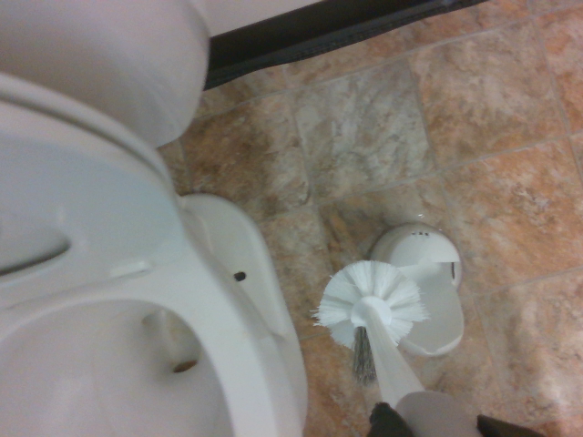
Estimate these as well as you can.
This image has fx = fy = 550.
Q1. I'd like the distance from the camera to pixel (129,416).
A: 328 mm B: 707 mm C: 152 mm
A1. B

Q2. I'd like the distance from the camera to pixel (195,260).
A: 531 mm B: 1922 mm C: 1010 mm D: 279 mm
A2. A

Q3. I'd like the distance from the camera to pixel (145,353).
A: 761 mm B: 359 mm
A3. A

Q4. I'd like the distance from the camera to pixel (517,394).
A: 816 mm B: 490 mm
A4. A

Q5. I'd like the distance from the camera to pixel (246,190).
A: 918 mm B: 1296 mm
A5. A

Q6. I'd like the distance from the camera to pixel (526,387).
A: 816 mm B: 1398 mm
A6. A

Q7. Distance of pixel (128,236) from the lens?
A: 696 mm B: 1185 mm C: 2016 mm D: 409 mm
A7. D

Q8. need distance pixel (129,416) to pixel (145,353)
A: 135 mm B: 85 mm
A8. B

